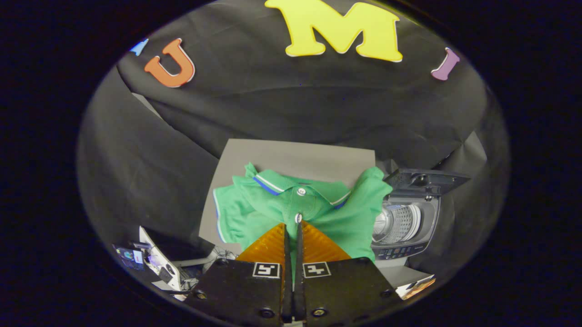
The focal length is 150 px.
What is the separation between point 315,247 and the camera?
9.6 cm

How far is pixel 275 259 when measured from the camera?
79 millimetres

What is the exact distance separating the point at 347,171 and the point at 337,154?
0.049 meters

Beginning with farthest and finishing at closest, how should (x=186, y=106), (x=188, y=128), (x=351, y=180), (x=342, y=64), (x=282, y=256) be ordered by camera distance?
(x=188, y=128)
(x=186, y=106)
(x=342, y=64)
(x=351, y=180)
(x=282, y=256)

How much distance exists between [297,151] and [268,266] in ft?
0.939

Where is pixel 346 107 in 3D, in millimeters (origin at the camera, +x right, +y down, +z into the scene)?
(233, -300, 586)

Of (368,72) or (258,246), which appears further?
(368,72)

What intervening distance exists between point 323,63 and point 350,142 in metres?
0.634

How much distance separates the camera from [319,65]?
1.209 ft

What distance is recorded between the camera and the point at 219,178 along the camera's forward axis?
1.088ft

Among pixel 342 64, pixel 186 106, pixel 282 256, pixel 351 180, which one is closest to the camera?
pixel 282 256

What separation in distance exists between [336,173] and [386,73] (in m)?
0.473

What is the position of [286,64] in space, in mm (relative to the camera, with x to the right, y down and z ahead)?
(-30, -386, 374)

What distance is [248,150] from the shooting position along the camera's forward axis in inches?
13.94

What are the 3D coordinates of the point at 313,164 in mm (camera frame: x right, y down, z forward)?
(40, -3, 310)

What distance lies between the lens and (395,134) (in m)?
0.733

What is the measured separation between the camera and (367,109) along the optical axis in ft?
1.900

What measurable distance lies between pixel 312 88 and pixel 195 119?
2.212 feet

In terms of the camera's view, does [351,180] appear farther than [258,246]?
Yes

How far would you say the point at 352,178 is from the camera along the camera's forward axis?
28.3 cm

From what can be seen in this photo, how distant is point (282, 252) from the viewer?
9.0 centimetres

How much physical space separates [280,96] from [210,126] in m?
0.499

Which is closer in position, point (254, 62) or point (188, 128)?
point (254, 62)
